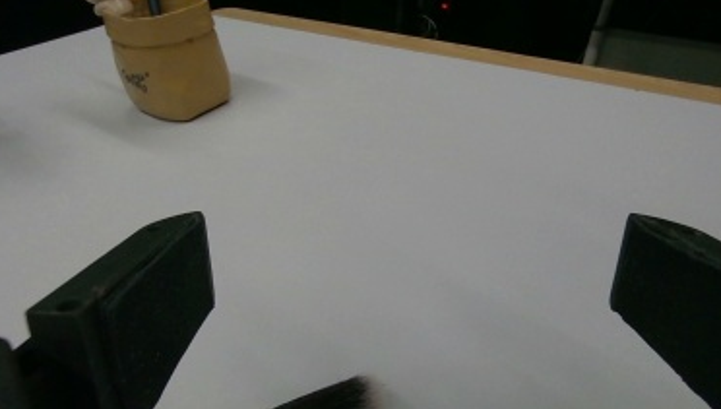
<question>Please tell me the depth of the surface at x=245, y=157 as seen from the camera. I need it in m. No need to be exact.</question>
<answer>0.28 m.</answer>
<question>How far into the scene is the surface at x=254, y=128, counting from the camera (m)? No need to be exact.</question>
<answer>0.31 m.</answer>
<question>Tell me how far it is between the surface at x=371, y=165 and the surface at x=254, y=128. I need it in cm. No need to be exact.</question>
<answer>10 cm.</answer>
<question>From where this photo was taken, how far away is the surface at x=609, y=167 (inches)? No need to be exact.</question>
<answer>10 in.</answer>
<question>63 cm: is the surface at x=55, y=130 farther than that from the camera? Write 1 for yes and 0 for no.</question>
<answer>0</answer>
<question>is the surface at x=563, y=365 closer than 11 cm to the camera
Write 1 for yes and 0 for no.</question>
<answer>0</answer>
